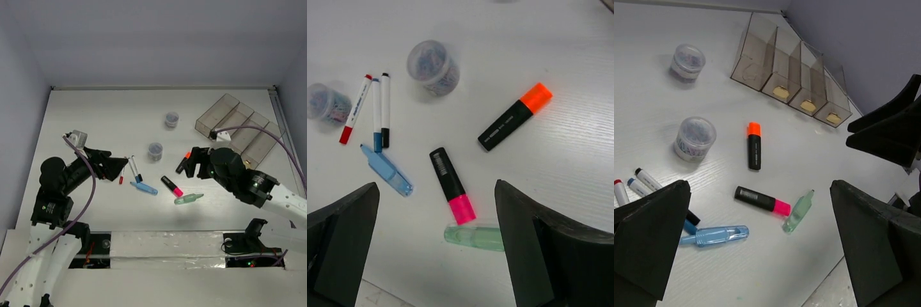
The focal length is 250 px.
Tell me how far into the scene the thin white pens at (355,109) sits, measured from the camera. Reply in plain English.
In camera coordinates, the thin white pens at (355,109) has a depth of 41.1 centimetres.
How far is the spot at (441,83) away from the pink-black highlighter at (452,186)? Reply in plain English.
A string stretched from the spot at (441,83) to the pink-black highlighter at (452,186) would measure 13.9 centimetres.
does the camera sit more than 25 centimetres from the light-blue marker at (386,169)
yes
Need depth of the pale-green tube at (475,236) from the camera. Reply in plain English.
The pale-green tube at (475,236) has a depth from the camera of 31.8 centimetres.
